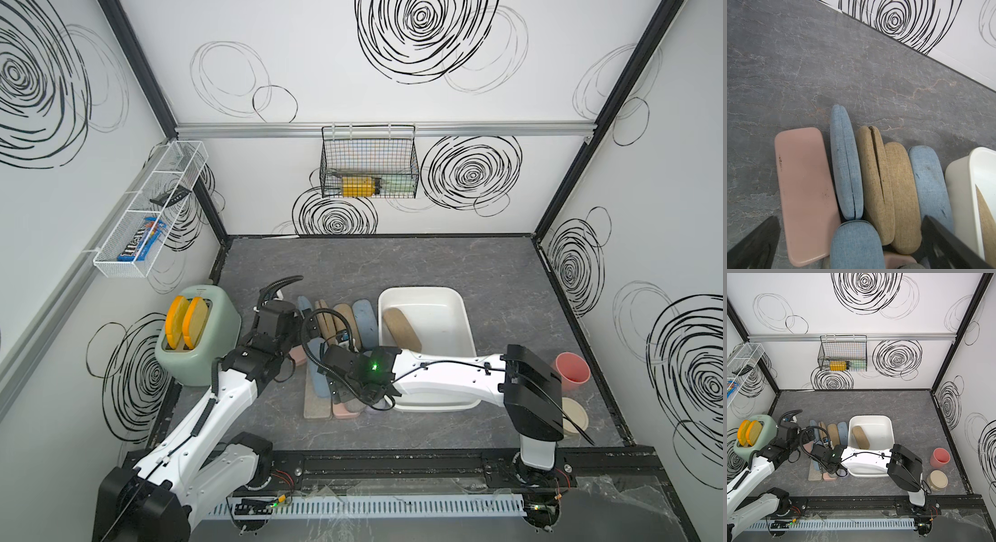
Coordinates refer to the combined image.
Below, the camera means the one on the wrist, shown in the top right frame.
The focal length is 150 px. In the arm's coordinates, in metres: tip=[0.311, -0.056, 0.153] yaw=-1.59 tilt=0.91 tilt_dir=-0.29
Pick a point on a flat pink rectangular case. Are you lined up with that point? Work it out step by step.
Flat pink rectangular case: at (804, 191)
Spot straight below the gripper: (822, 211)
Gap right in the image ≈ -0.023 m
Gap up in the image ≈ 0.025 m
Image right, in the arm's axes = (cos(yaw), sin(yaw)) = (cos(-1.59), sin(-1.59)) = (-0.019, -1.000)
Image up, in the arm's axes = (-sin(yaw), cos(yaw)) = (1.000, -0.019)
Move = gap right × image right + gap up × image up = -0.023 × (-0.019, -1.000) + 0.025 × (1.000, -0.019) = (0.025, 0.023) m
Target = tip + move = (0.311, -0.056) + (0.025, 0.023) = (0.336, -0.033) m
Distance to move = √(0.025² + 0.023²) = 0.034 m
Lined up (within 0.02 m)? 0.034 ≥ 0.02, so no
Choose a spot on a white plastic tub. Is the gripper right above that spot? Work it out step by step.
White plastic tub: at (964, 186)
Spot straight below the gripper: (822, 211)
Gap right in the image ≈ 0.237 m
Gap up in the image ≈ 0.035 m
Image right, in the arm's axes = (cos(yaw), sin(yaw)) = (cos(-1.59), sin(-1.59)) = (-0.019, -1.000)
Image up, in the arm's axes = (-sin(yaw), cos(yaw)) = (1.000, -0.019)
Move = gap right × image right + gap up × image up = 0.237 × (-0.019, -1.000) + 0.035 × (1.000, -0.019) = (0.030, -0.238) m
Target = tip + move = (0.311, -0.056) + (0.030, -0.238) = (0.341, -0.294) m
Distance to move = √(0.030² + (-0.238)²) = 0.240 m
Lined up (within 0.02 m)? 0.240 ≥ 0.02, so no
